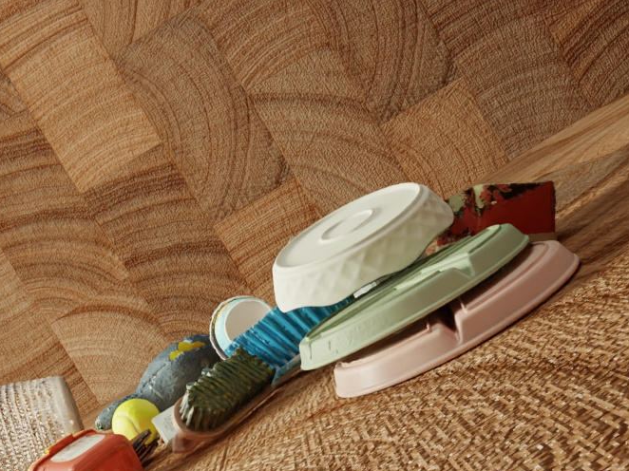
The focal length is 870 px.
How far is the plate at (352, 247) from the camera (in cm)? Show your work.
Edges: (273, 291), (447, 203)
Physical size across the view ≈ 20.2 cm
Size in the image = √((447 − 273)² + (291 − 203)²) = 195 px
Distance = focal length × physical size / size in the image = 870 × 20.2 / 195 = 90.1 cm
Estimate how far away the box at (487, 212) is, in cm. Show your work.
Edges: (437, 239), (555, 231)
Physical size across the view ≈ 12.6 cm
Size in the image = √((555 − 437)² + (239 − 231)²) = 118 px
Distance = focal length × physical size / size in the image = 870 × 12.6 / 118 = 92.9 cm
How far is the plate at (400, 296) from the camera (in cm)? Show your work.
Edges: (300, 361), (518, 230)
Physical size across the view ≈ 22.7 cm
Size in the image = √((518 − 300)² + (361 − 230)²) = 254 px
Distance = focal length × physical size / size in the image = 870 × 22.7 / 254 = 77.8 cm
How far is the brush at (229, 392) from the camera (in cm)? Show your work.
Edges: (170, 445), (269, 365)
Physical size across the view ≈ 13.5 cm
Size in the image = √((269 − 170)² + (445 − 365)²) = 127 px
Distance = focal length × physical size / size in the image = 870 × 13.5 / 127 = 92.5 cm
